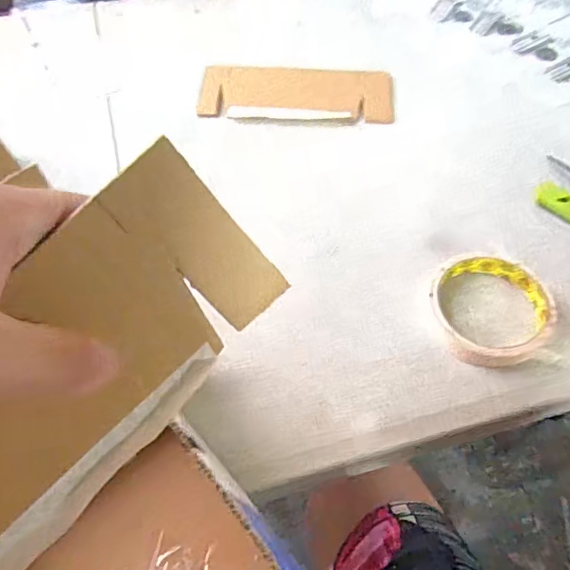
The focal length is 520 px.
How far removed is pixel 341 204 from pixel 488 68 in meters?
0.256

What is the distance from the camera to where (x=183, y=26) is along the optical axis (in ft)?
1.964

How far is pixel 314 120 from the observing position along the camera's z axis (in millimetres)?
512

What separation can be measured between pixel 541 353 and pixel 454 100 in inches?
11.53

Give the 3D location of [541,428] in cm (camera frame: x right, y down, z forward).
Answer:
(53.5, 29.9, 107.6)

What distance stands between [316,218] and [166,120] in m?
0.194

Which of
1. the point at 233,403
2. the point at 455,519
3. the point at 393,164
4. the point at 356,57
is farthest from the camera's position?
the point at 455,519

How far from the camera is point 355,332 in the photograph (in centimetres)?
37.7

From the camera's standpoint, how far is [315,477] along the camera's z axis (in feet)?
1.119

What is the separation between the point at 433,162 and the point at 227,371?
278 mm

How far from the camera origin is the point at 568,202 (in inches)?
17.21

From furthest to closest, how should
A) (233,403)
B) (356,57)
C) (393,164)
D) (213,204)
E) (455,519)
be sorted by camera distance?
(455,519), (356,57), (393,164), (233,403), (213,204)

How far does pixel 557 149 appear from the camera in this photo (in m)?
0.487

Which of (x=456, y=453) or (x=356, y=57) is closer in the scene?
(x=356, y=57)

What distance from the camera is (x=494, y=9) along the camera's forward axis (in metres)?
0.613

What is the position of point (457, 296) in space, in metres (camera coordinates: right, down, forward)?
(0.134, 0.009, 0.401)

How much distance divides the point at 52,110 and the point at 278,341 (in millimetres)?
352

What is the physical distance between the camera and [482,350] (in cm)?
35.7

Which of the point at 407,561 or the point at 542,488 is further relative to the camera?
the point at 542,488

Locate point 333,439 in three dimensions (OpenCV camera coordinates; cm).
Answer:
(3.3, 10.4, 34.7)

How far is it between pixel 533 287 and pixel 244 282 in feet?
0.925

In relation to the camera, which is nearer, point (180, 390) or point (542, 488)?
point (180, 390)

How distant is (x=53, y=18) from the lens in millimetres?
620
